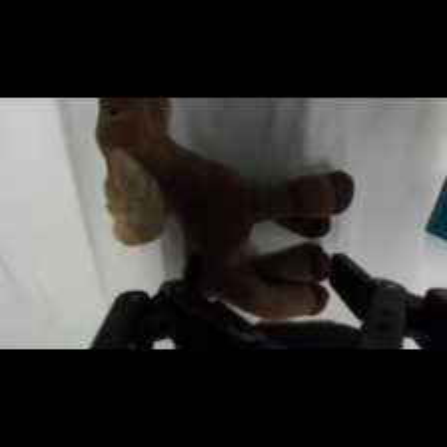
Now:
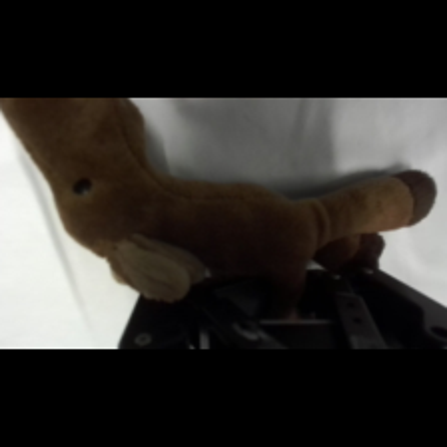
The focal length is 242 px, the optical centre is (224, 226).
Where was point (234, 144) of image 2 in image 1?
[221, 131]
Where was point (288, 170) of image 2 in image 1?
[260, 154]
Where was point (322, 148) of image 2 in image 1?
[285, 140]
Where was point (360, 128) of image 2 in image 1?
[313, 127]
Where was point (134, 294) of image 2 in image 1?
hidden
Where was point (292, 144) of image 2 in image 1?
[263, 135]
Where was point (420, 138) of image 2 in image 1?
[356, 138]
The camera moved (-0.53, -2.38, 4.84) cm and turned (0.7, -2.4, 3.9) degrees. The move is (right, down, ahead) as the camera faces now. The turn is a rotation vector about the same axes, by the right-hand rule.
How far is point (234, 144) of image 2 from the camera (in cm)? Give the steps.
Match in image 1: (221, 131)
Lens distortion: small
Without the rotation = (221, 131) rotated by (-0.7, 2.4, -3.9) degrees = (225, 134)
Disparity in y = 134 - 144 = -10 px
Pixels from centre = 134 - 226 = -92 px
Depth = (focal length * move down - pixels from centre * move ahead) / disparity = (242 * (-2.38) - (-92) * 4.84) / (-10) = (-575.96 - (-445.28)) / (-10) = -130.68 / (-10) = 13.1 cm
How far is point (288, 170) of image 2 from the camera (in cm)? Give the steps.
Match in image 1: (260, 154)
Lens distortion: small
Without the rotation = (260, 154) rotated by (-0.7, 2.4, -3.9) degrees = (265, 154)
Disparity in x = 265 - 288 = -23 px
Pixels from centre = 265 - 224 = 41 px
Depth = (focal length * move right - pixels from centre * move ahead) / disparity = (242 * (-0.53) - 41 * 4.84) / (-23) = (-128.26 - 198.44) / (-23) = -326.7 / (-23) = 14.2 cm
